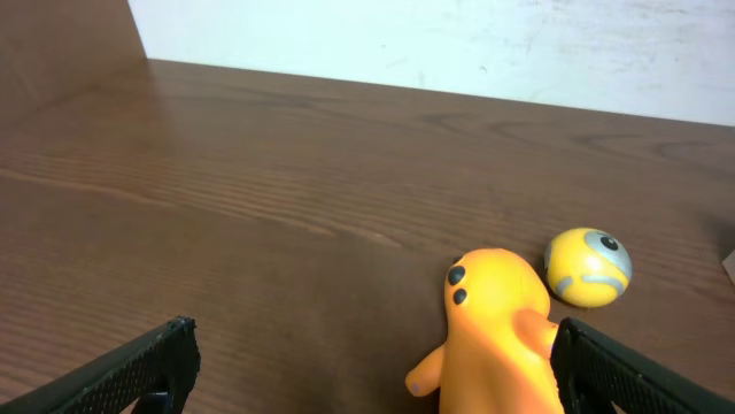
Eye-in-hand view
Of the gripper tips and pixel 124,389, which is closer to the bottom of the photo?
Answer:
pixel 124,389
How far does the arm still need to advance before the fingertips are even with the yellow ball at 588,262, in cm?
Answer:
about 14.1 cm
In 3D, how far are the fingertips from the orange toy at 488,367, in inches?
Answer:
about 4.8 in
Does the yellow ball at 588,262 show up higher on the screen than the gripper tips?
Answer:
yes
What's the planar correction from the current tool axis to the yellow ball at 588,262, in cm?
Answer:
15.0 cm right and 7.3 cm down
